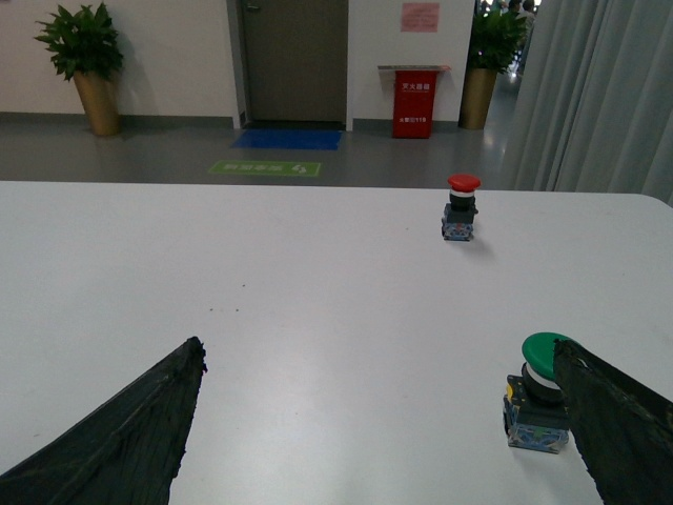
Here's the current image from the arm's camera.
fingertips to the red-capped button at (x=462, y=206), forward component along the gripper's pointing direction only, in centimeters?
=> Roughly 38.0 centimeters
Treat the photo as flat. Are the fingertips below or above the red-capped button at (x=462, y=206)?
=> Below
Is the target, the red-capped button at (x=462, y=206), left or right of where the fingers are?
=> Right
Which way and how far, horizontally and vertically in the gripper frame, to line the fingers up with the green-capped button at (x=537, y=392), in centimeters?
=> Right: 11.1 centimeters; down: 12.3 centimeters
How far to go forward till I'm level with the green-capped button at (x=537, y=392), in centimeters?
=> Roughly 9.8 centimeters
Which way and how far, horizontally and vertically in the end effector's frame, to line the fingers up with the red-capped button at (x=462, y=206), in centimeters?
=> Right: 13.7 centimeters; down: 12.5 centimeters
